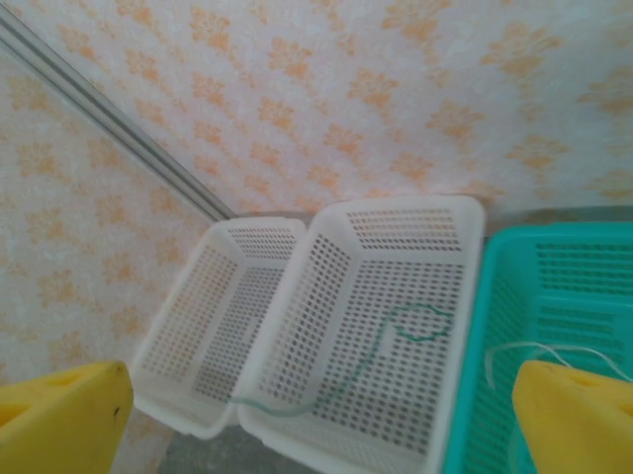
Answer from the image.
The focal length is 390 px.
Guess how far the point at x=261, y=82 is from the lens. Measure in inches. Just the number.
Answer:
18.2
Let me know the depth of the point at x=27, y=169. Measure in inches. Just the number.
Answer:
21.2
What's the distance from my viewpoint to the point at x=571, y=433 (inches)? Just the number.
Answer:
2.9
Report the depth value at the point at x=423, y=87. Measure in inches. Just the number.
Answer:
15.4
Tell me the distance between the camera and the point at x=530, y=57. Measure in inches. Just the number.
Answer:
13.0
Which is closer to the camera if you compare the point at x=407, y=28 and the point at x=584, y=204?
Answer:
point at x=407, y=28
